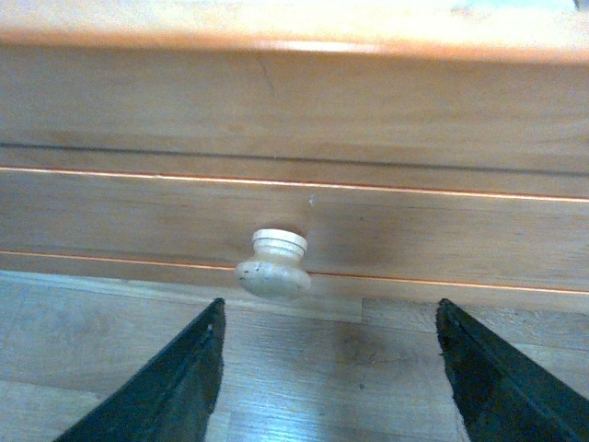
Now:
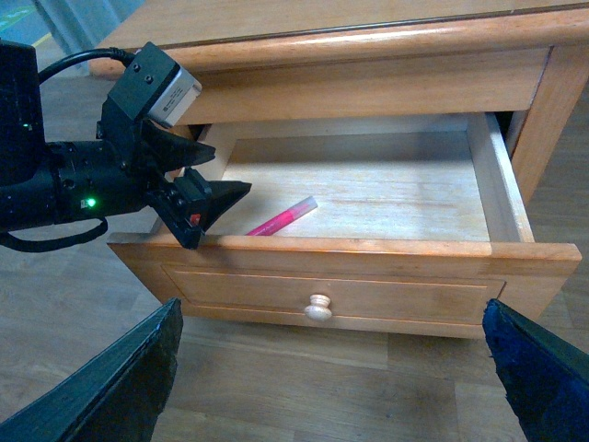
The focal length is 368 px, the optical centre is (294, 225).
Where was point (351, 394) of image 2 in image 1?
[310, 358]
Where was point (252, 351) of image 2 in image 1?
[169, 299]
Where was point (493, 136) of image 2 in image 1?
out of view
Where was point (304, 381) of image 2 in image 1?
[244, 341]
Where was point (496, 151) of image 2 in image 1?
out of view
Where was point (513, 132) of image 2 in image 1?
out of view
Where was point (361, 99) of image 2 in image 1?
out of view
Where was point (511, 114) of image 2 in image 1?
out of view
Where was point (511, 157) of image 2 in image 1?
out of view
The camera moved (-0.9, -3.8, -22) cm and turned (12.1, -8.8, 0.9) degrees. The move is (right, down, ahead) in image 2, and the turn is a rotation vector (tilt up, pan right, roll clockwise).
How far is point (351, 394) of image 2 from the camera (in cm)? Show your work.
In image 1: (310, 358)
Lens distortion: small
With the camera's turn undone = (310, 358) rotated by (-12.1, 8.8, -0.9) degrees = (376, 458)
Shift in y = 458 − 394 = 64 px
Pixels from centre = 458 − 225 = 233 px
Depth = (focal length × move down − pixels from centre × move ahead) / shift = (368 × (-3.8) − 233 × (-22)) / 64 = (-1398.4 − (-5126)) / 64 = 3727.6 / 64 = 58.2 cm
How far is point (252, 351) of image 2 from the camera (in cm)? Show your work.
In image 1: (169, 299)
Lens distortion: small
With the camera's turn undone = (169, 299) rotated by (-12.1, 8.8, -0.9) degrees = (225, 382)
Shift in y = 382 − 351 = 31 px
Pixels from centre = 382 − 225 = 157 px
Depth = (focal length × move down − pixels from centre × move ahead) / shift = (368 × (-3.8) − 157 × (-22)) / 31 = (-1398.4 − (-3454)) / 31 = 2055.6 / 31 = 66.3 cm
